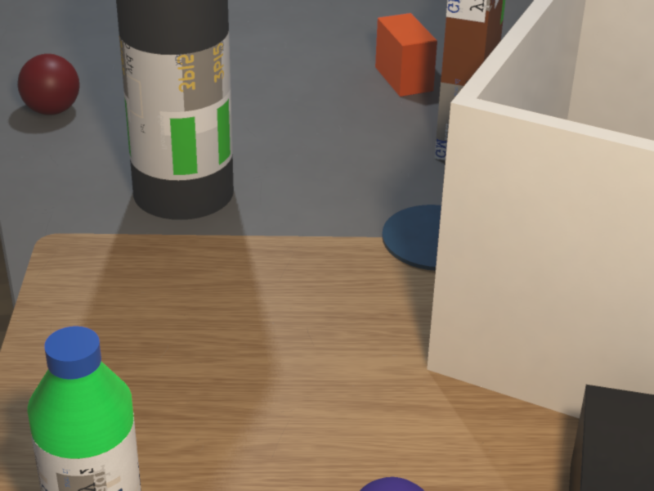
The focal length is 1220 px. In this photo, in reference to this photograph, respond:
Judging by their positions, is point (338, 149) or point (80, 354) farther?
point (338, 149)

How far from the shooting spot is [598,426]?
73.5cm

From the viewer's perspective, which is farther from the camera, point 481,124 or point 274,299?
point 274,299

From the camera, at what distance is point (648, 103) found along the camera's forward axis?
1.013 meters

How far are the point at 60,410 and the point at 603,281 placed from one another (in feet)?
1.136

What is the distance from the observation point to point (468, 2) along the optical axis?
102.5 centimetres

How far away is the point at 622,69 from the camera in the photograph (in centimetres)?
100.7

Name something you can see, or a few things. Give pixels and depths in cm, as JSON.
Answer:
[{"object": "bottle", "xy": [82, 419], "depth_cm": 67.5}, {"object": "block", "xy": [405, 54], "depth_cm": 119.0}]

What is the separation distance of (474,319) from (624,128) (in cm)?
29.0

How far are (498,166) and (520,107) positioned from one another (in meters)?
0.128

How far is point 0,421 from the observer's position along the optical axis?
832 millimetres

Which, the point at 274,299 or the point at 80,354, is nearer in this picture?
the point at 80,354

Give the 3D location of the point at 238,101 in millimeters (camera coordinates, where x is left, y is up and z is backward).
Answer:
(88, 143, -1203)

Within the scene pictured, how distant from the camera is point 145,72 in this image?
0.957m

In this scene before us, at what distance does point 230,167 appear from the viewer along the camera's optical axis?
104.2 cm

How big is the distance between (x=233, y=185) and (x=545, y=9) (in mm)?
330

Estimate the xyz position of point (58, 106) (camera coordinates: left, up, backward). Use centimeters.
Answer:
(25.4, 13.1, -114.9)

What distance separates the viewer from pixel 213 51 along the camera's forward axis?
95.9 cm
